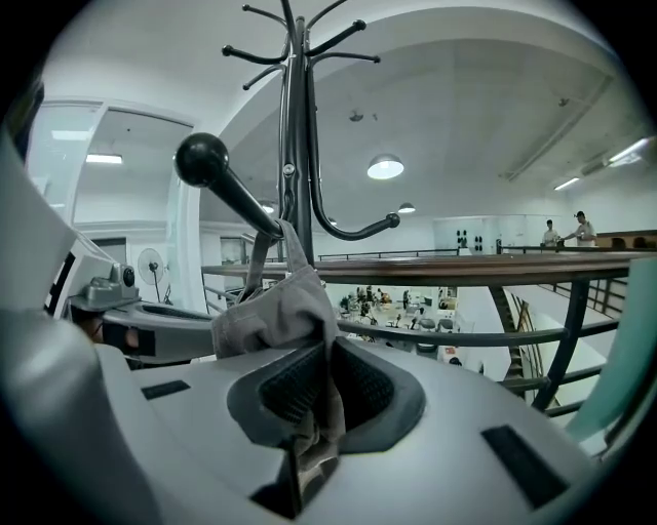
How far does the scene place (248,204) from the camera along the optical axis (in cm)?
8.8

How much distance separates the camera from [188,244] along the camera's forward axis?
3.284 ft

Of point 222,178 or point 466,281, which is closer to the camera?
point 222,178

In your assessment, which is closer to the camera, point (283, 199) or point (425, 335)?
point (283, 199)

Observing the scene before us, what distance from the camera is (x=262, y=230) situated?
0.11 metres

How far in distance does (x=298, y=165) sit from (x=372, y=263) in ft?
1.20

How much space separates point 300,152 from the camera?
5.99 inches

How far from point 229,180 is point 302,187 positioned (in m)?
0.11

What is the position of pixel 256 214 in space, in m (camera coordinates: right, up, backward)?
(-0.049, 0.032, -0.097)

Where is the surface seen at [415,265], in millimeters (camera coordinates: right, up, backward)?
(235, -9, -394)

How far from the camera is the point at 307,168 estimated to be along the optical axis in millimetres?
162

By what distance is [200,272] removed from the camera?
1083 millimetres

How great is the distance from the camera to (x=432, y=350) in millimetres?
4103

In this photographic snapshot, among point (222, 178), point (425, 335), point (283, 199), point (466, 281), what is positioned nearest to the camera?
point (222, 178)

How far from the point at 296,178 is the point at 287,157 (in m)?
0.03

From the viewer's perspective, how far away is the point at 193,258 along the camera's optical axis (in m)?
1.04

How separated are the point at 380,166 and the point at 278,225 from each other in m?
2.30

